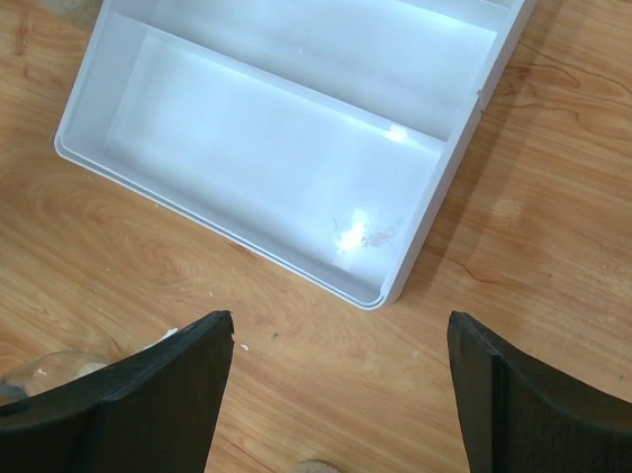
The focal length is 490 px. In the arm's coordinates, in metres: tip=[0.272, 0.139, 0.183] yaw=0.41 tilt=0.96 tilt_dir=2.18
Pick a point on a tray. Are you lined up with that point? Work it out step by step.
Tray: pixel (277, 109)
Going straight down, the gripper lands at: (421, 305)
Error right in the picture: about -0.098 m
Error up in the picture: about 0.135 m
Picture right, in the arm's axes = (cos(yaw), sin(yaw)) = (cos(0.41), sin(0.41)) = (0.917, 0.399)
Picture up, in the arm's axes = (-sin(yaw), cos(yaw)) = (-0.399, 0.917)
Move = error right * picture right + error up * picture up = -0.098 * (0.917, 0.399) + 0.135 * (-0.399, 0.917) = (-0.144, 0.085) m
Target = tip + move = (0.272, 0.139) + (-0.144, 0.085) = (0.128, 0.224) m
Distance to move = sqrt((-0.144)^2 + 0.085^2) = 0.167 m
Lined up (within 0.02 m)? 0.167 >= 0.02, so no
